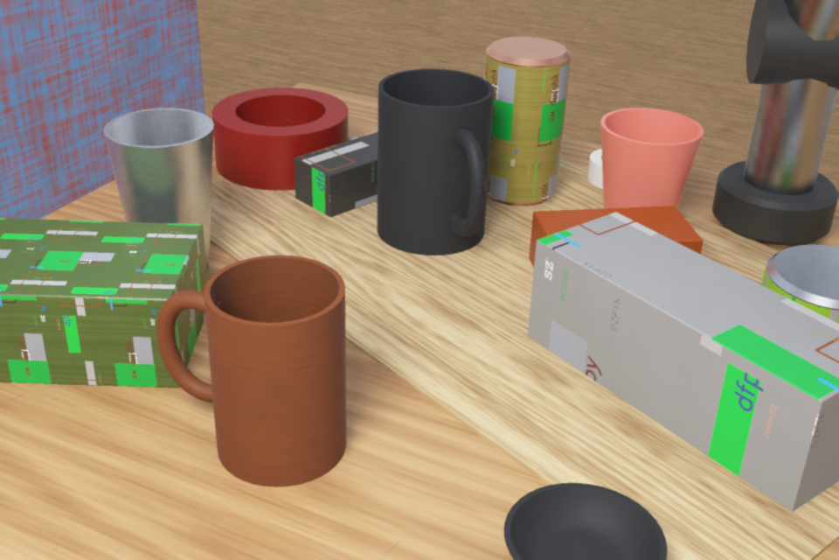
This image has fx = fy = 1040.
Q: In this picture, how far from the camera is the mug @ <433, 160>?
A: 0.725 m
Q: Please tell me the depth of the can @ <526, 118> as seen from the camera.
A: 0.798 m
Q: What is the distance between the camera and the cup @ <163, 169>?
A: 0.667 m
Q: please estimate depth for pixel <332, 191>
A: 0.801 m
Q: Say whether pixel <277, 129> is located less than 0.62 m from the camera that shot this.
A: no
